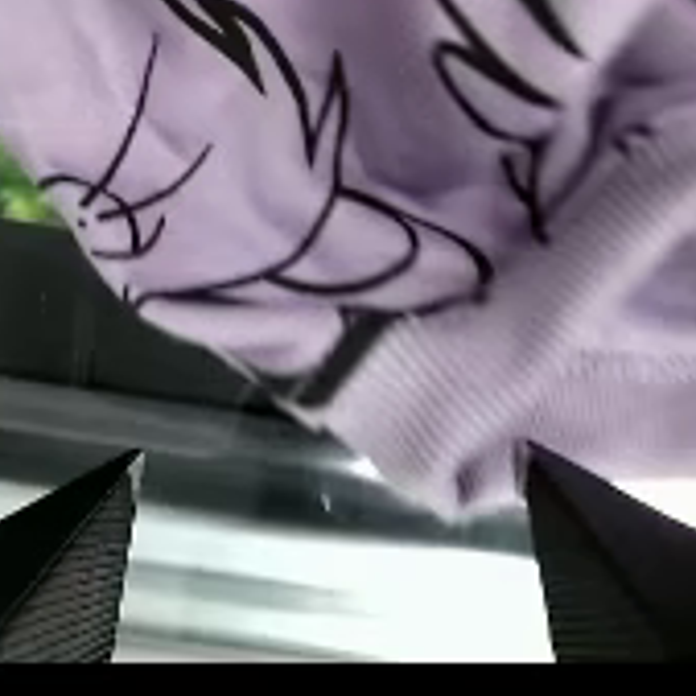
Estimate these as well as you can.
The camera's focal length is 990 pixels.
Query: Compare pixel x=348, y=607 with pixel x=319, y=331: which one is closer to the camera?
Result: Pixel x=319, y=331, it seems.
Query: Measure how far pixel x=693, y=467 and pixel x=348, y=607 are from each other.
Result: Somewhere around 8.3 cm.
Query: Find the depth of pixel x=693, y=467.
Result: Pixel x=693, y=467 sits about 21.0 cm away.
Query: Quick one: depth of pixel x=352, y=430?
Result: Depth: 20.0 cm.
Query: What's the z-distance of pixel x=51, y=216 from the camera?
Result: Approximately 19.2 cm.
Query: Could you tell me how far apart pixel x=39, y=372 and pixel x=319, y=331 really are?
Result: Approximately 6.1 cm.
